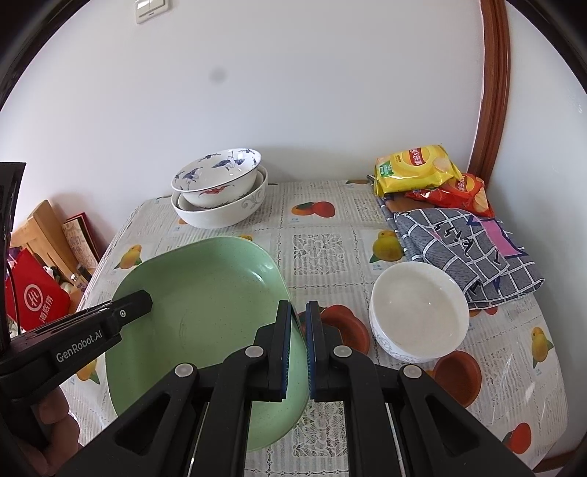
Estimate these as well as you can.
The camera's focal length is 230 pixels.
Could you check which is nearer to the camera, the snack bags at (414,166) or the white bowl at (418,312)? Tell me briefly. -> The white bowl sits closer.
Could you check which is nearer to the camera, the spot at (190,113) or the checked grey cloth at (470,249)? Tell me briefly. -> The checked grey cloth at (470,249) sits closer.
Could you check which is nearer to the camera, the spot at (226,142) or the spot at (380,314)? Tell me briefly. -> The spot at (380,314) sits closer.
Could you check which is nearer to the camera, the spot at (277,148) or the spot at (133,252)? Tell me briefly. -> The spot at (133,252) sits closer.
Say the depth of the spot at (333,272). Tell me briefly. -> Around 327 mm.
Give me the direct distance from the checked grey cloth at (470,249) to the snack bags at (414,166). Tell me briefly. -> Roughly 196 mm in a straight line.
What depth does the camera see the spot at (186,81) at? Tell me briefly. -> About 347 mm.
